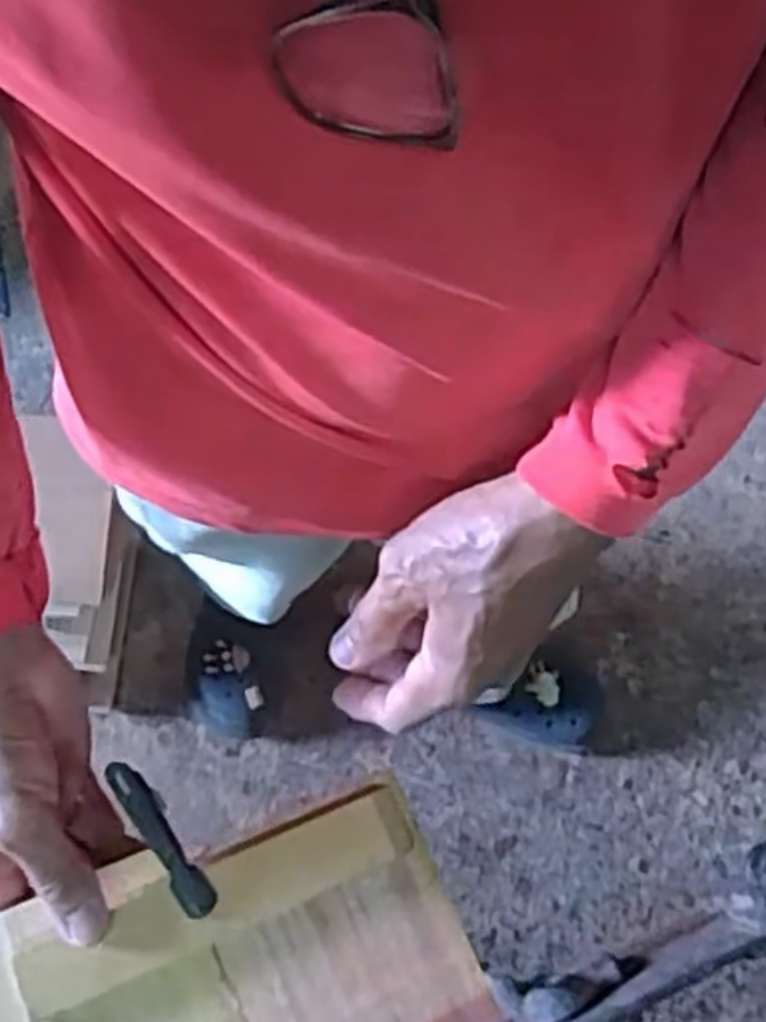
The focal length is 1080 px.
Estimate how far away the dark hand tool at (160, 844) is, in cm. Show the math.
Opposite edges: (116, 761), (208, 915)
Real span across the line of sight ≈ 8.1 cm
Apparent span = sqrt((208 - 116)^2 + (915 - 761)^2) = 179 px
Depth = focal length * real span / apparent span = 1080 * 8.1 / 179 = 48.9 cm
